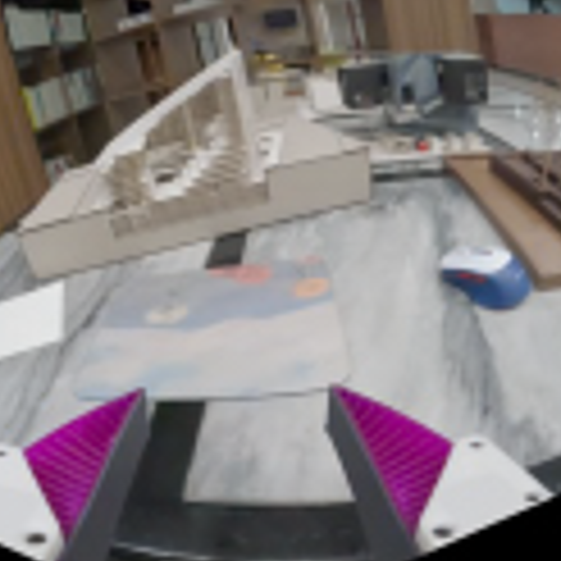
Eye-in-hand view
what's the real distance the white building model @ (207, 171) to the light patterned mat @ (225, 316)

22.5 cm

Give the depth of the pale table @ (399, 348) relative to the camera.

34.5 cm

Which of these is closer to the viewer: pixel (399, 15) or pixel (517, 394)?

pixel (517, 394)

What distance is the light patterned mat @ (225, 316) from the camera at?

41.3 cm

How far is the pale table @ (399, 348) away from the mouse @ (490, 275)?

12.2 cm

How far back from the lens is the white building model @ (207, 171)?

52.9 cm

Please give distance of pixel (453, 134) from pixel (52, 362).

84.0 cm

